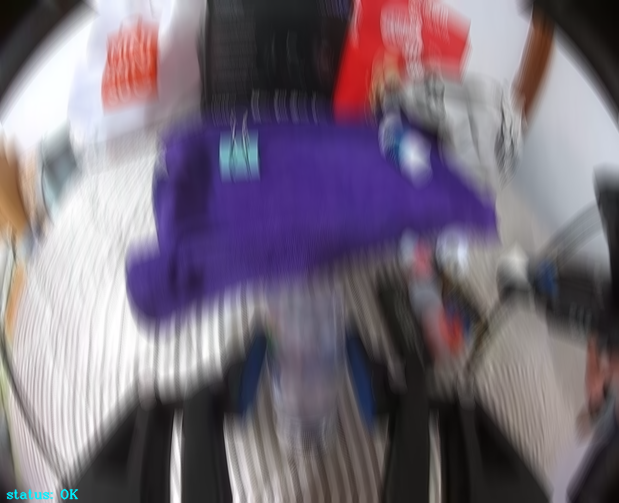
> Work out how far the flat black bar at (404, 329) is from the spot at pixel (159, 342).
6 inches
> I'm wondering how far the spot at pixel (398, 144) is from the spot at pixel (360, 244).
7 inches
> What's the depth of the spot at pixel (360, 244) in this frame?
7 inches
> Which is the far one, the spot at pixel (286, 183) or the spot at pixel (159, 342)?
the spot at pixel (286, 183)
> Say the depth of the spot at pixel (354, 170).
10 inches
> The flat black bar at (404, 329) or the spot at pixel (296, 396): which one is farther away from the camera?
the flat black bar at (404, 329)
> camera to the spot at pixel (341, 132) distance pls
11 inches
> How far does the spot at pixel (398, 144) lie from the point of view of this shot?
10 inches
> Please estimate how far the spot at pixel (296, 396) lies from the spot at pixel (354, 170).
9 inches
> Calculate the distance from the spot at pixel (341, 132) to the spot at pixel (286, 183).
6 inches
